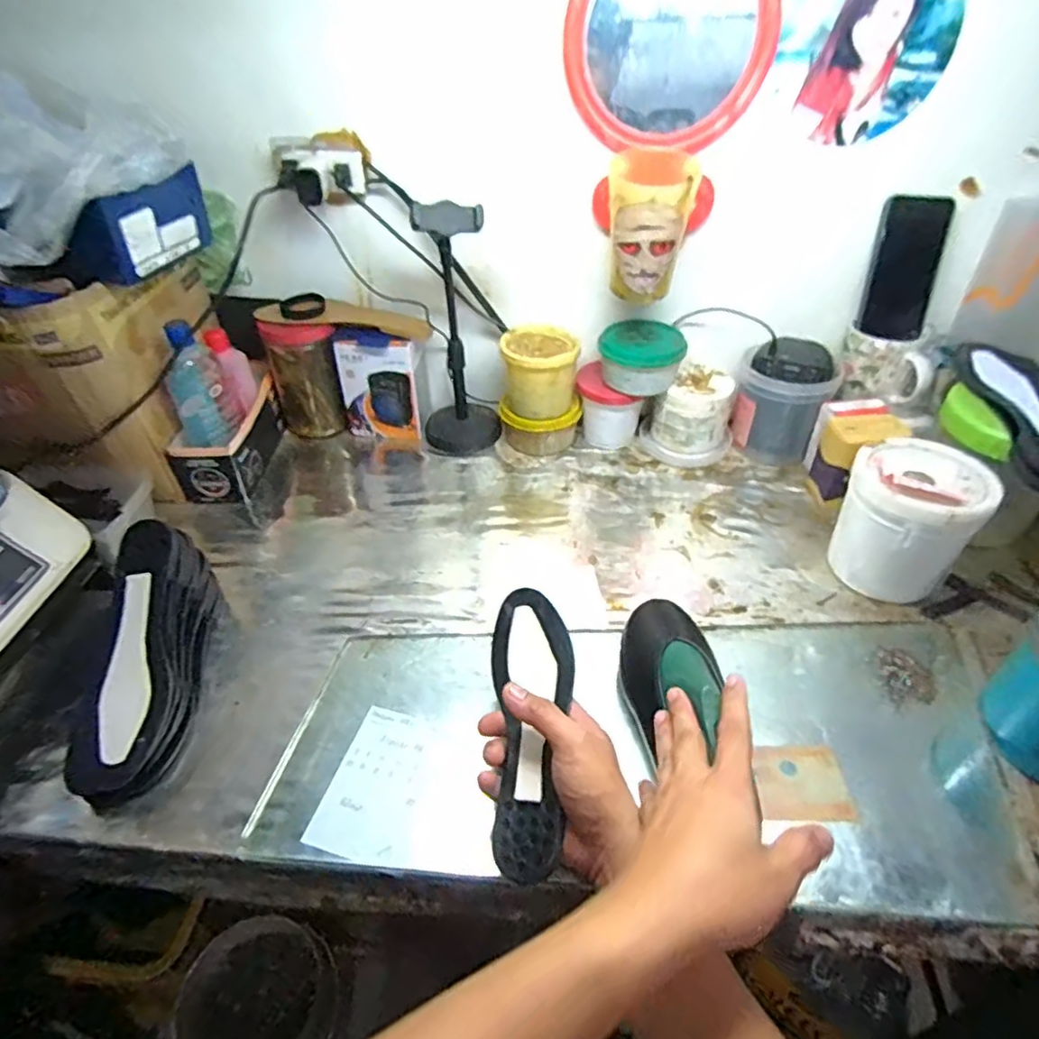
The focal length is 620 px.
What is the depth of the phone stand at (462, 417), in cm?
81.0
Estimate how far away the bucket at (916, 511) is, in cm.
65.4
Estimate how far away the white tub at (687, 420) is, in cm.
86.1
